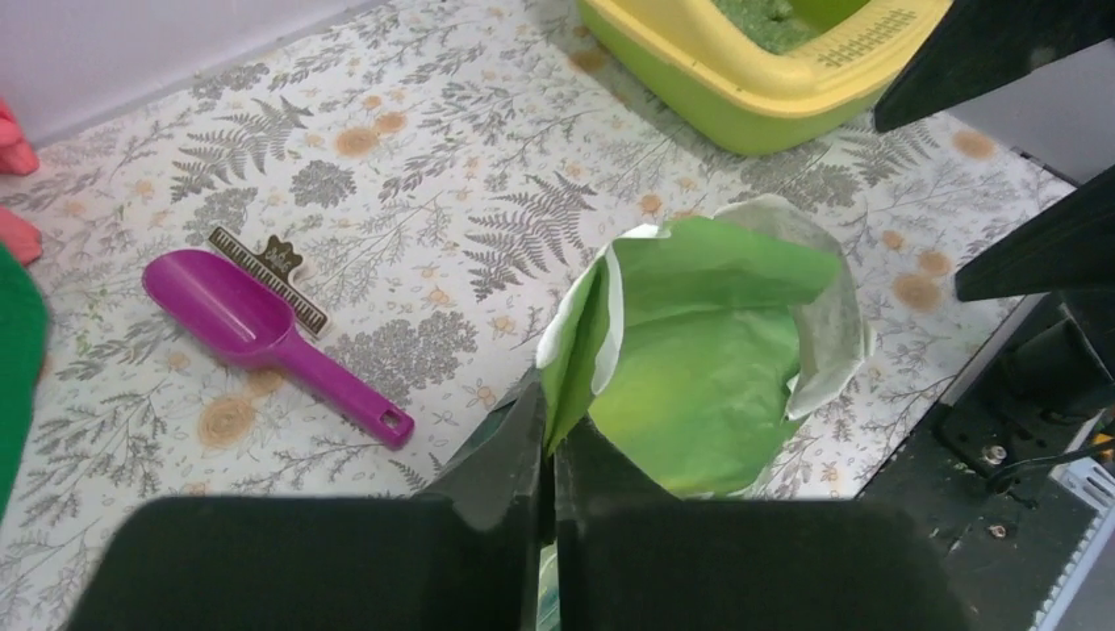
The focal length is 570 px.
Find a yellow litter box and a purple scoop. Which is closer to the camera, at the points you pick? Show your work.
Yellow litter box: at (764, 99), depth: about 46.6 cm
Purple scoop: at (234, 314), depth: about 40.7 cm
Depths: 40.7 < 46.6
Closer to the camera: purple scoop
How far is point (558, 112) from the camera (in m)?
0.578
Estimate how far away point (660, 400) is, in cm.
16.4
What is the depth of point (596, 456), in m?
0.094
